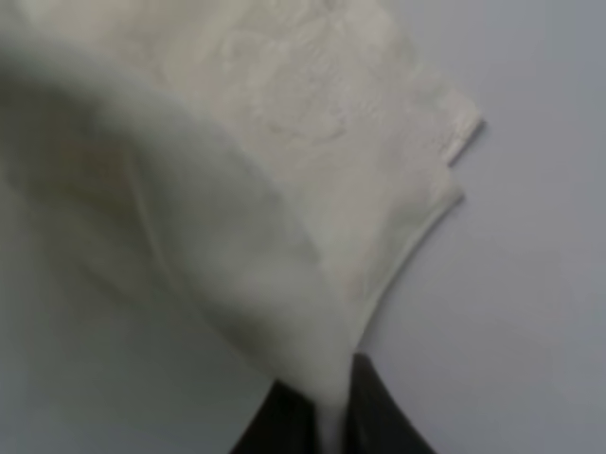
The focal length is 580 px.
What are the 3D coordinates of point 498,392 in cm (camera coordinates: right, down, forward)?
(8.2, 7.0, 24.7)

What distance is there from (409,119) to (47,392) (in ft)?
0.549

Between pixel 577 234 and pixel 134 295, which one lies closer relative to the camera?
pixel 134 295

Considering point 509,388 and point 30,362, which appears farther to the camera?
point 509,388

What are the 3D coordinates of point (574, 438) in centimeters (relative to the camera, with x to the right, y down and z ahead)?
(12.1, 9.4, 26.1)

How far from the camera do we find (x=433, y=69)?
0.244m

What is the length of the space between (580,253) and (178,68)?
0.641 ft

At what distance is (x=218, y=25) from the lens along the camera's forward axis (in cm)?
21.4

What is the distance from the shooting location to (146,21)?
0.205 metres

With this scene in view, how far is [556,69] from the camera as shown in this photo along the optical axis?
26.8 centimetres

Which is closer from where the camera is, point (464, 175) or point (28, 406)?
point (28, 406)

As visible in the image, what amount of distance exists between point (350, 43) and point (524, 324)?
141 mm

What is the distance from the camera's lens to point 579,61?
0.897 ft

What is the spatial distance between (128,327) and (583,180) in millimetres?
211

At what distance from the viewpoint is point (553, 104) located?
0.267 m

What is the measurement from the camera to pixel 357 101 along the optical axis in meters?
0.232

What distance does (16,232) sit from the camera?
191 mm

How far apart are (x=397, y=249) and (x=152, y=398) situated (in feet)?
0.355

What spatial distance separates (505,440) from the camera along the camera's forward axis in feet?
0.811

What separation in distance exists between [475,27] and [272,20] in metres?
0.093

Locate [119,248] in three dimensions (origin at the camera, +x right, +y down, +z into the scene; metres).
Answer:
(-0.065, 0.007, 0.202)
